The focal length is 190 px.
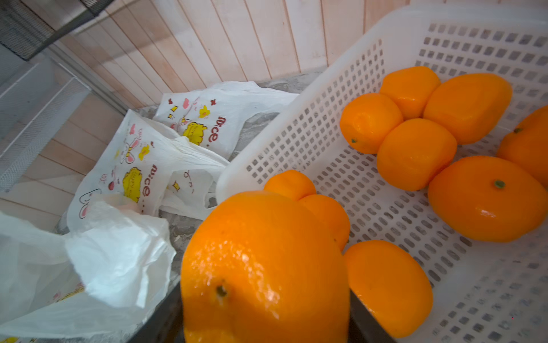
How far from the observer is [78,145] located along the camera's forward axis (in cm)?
64.3

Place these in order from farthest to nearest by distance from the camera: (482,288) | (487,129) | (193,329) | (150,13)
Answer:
1. (150,13)
2. (487,129)
3. (482,288)
4. (193,329)

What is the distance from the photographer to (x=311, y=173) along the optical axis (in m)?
0.31

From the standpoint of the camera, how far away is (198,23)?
16.93 inches

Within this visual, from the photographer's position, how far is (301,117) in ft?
0.88

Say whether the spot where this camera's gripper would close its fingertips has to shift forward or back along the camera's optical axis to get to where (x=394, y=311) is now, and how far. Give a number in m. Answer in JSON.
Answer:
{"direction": "forward", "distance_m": 0.064}

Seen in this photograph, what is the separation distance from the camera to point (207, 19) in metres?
0.42

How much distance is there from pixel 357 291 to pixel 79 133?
0.88m

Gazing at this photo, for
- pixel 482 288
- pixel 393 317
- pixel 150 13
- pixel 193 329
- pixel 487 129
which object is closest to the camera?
pixel 193 329

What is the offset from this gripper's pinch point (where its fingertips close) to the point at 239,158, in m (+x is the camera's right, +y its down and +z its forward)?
(-0.032, -0.063, 0.159)

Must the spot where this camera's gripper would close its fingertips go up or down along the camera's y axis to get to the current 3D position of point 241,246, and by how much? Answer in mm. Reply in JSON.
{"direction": "up", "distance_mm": 27}

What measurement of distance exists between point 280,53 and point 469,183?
1.348 ft

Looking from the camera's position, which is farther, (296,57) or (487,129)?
(296,57)

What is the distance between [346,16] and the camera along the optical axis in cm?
36.0

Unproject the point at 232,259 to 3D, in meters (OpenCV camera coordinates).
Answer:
(-0.010, 0.028, 0.062)

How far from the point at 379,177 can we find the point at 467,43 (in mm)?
183

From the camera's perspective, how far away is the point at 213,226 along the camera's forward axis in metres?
0.07

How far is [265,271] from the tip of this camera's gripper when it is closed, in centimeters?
4.2

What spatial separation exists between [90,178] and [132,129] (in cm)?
21.6

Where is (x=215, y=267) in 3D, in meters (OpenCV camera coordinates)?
(-0.016, 0.031, 0.064)

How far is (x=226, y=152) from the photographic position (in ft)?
1.28

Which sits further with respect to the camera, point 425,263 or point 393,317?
point 425,263

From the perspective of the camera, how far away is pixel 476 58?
231 millimetres

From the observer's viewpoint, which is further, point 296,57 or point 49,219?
point 49,219

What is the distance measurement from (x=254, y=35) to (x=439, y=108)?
0.38m

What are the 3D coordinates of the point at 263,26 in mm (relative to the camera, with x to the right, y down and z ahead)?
(1, -286, 413)

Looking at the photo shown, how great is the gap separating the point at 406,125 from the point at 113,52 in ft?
2.38
